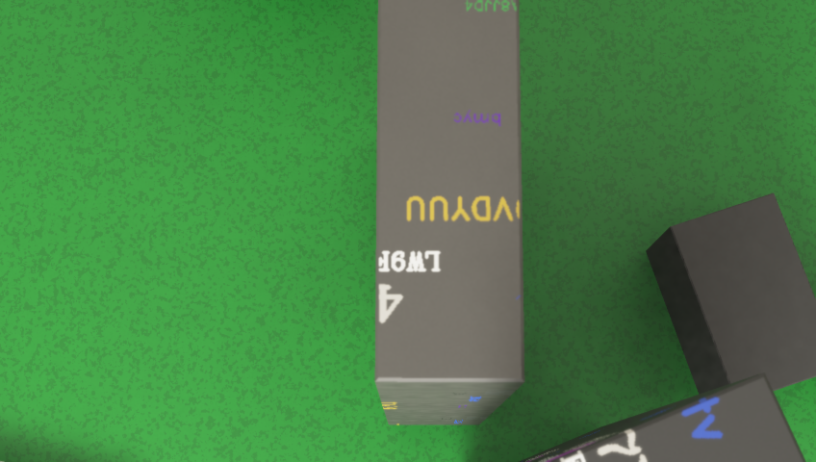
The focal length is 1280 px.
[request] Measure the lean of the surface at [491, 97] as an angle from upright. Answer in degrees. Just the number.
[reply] 90
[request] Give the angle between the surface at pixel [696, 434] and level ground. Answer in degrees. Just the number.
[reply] 0
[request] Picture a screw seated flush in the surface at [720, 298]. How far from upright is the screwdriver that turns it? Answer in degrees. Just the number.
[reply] 0
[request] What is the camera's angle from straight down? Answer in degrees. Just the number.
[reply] 12
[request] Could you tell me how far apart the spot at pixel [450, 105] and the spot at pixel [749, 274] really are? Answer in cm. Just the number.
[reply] 18.1
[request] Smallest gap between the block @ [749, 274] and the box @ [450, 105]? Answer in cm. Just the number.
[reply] 6.4
